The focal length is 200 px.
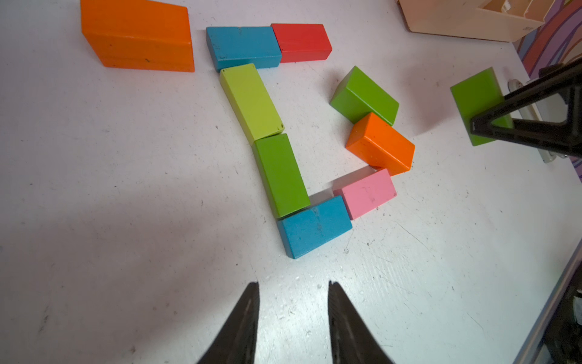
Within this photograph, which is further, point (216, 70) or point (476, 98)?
point (476, 98)

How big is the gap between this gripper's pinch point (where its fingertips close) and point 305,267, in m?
0.076

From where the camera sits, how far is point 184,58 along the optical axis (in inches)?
5.95

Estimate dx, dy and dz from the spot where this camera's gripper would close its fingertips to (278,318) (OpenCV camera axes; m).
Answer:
(-0.010, 0.048, 0.057)

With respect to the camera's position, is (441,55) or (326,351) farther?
(441,55)

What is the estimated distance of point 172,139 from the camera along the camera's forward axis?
152 mm

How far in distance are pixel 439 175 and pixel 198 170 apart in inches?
10.82

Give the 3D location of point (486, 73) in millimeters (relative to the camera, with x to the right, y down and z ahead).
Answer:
(181, -91, 188)

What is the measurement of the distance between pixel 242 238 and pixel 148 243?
61mm

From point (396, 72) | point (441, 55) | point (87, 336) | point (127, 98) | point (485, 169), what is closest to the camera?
point (87, 336)

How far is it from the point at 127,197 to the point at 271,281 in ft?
0.373

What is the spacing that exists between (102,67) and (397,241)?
286mm

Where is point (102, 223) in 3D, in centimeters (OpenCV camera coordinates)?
(-11.9, 2.6, 12.7)

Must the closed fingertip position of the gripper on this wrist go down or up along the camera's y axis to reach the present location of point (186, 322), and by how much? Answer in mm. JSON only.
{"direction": "down", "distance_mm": 37}

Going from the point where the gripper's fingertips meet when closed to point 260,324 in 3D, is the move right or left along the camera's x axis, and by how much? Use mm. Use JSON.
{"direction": "left", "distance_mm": 23}

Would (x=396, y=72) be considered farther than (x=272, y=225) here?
Yes

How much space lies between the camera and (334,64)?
0.228m

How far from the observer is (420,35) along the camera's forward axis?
0.999 ft

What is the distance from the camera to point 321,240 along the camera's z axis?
162mm

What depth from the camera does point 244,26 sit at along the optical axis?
7.70 inches

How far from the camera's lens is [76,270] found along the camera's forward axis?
118 millimetres

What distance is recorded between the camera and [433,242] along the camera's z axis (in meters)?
0.227

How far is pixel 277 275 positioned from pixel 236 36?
188 millimetres

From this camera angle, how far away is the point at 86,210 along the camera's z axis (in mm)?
126

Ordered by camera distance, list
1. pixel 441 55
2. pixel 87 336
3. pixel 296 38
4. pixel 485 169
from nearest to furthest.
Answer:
1. pixel 87 336
2. pixel 296 38
3. pixel 485 169
4. pixel 441 55

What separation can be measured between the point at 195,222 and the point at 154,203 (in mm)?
29

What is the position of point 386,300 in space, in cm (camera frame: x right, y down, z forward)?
(8.8, 10.7, 19.0)
